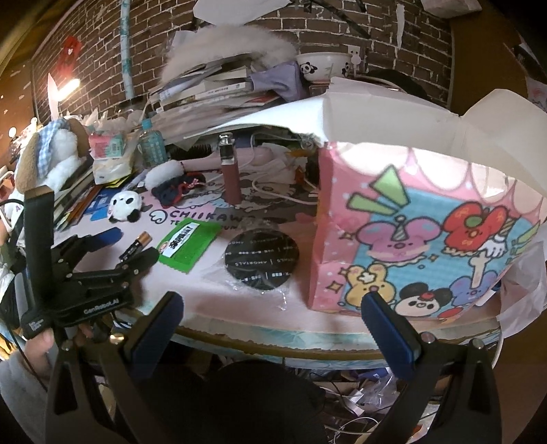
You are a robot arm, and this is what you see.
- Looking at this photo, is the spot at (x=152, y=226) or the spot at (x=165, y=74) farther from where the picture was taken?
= spot at (x=165, y=74)
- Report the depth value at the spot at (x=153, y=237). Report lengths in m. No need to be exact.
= 0.24
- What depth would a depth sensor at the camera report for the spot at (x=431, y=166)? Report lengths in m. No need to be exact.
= 0.06
